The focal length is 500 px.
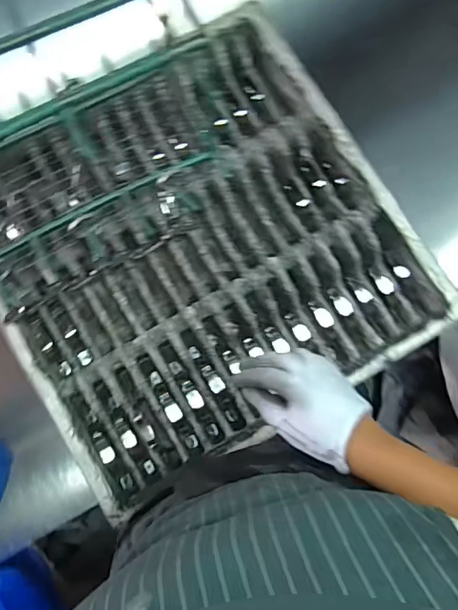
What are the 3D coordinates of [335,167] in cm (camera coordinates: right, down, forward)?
(14.9, -19.5, 75.7)

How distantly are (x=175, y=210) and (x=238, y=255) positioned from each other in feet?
0.36

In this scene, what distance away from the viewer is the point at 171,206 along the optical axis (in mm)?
701

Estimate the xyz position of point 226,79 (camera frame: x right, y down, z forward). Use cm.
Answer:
(-0.6, -33.1, 76.4)

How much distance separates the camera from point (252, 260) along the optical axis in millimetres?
735

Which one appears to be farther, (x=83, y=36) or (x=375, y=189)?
(x=83, y=36)

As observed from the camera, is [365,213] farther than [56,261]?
Yes

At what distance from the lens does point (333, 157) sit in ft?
2.48

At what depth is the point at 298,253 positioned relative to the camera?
71.9cm

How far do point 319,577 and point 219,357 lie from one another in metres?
0.44

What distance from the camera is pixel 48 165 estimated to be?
70.8 cm

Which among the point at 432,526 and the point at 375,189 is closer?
the point at 432,526

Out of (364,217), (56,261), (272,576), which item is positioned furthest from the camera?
(364,217)

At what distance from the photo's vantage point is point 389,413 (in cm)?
103.5

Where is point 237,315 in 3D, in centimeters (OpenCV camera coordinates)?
(1.0, 1.6, 71.9)

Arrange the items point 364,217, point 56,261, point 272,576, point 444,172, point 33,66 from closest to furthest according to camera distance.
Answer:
point 272,576, point 56,261, point 364,217, point 33,66, point 444,172

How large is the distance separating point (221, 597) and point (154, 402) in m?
0.42

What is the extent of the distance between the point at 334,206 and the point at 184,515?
52.0 cm

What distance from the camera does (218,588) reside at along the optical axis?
0.26m

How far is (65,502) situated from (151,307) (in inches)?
11.68

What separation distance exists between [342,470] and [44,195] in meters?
0.54

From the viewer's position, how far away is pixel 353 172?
74.7cm

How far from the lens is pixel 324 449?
1.463ft
